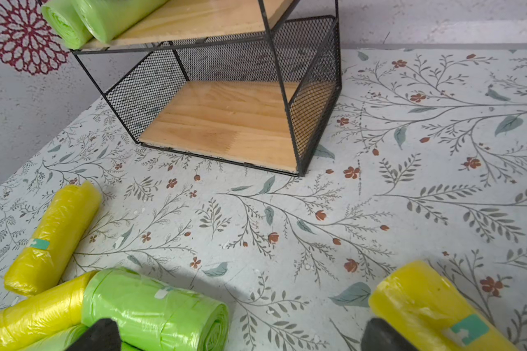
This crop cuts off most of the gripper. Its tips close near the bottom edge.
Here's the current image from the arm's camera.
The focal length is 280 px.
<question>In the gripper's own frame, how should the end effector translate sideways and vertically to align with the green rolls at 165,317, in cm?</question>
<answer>You'd move 6.1 cm left and 10.2 cm down.</answer>
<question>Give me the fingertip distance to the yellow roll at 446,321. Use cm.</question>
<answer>Around 14.4 cm to the yellow roll at 446,321.</answer>
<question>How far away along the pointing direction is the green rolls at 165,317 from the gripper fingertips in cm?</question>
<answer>8.7 cm more.</answer>
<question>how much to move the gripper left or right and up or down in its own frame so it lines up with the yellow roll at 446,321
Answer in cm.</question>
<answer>You'd move 12.2 cm right and 5.7 cm down.</answer>
